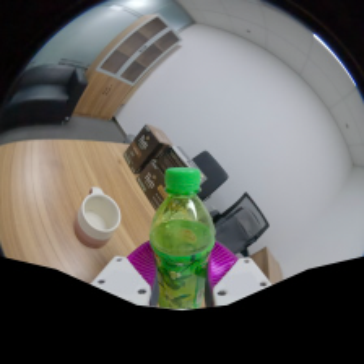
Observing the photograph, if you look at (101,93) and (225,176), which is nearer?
(225,176)

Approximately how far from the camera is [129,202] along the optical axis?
0.363m

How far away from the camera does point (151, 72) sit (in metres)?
1.717

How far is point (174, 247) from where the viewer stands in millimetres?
86

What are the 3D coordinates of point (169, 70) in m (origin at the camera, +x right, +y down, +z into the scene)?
(-0.194, -1.639, 1.617)

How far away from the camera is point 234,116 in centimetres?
138.3

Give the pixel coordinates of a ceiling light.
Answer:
[133,7]

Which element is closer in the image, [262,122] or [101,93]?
[262,122]

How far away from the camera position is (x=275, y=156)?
1.255 metres

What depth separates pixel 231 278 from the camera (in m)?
0.068

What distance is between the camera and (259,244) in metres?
1.390

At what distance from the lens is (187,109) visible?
1.592m

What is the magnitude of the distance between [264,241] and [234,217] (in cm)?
79.8

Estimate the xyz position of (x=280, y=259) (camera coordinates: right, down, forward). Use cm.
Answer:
(114.8, 91.9, 116.3)

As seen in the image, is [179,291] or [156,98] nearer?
[179,291]

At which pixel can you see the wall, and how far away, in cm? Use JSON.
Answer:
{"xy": [277, 114], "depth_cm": 117.5}

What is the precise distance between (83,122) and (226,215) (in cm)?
210.6

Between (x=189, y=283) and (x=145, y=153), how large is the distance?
39.0 cm

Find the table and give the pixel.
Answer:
(41,187)

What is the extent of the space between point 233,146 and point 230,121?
11.78 inches
